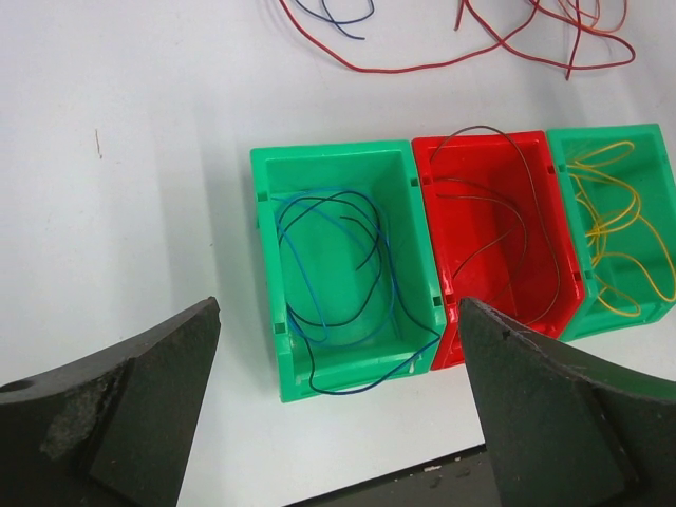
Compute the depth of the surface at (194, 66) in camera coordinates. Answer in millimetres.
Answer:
around 363 mm
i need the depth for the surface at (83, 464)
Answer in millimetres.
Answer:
around 71 mm
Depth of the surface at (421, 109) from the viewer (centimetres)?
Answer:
around 40.4 cm
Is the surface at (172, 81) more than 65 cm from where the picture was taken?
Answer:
no
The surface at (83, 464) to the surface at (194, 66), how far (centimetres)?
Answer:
around 36.7 cm
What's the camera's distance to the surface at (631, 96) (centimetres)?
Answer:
around 46.5 cm
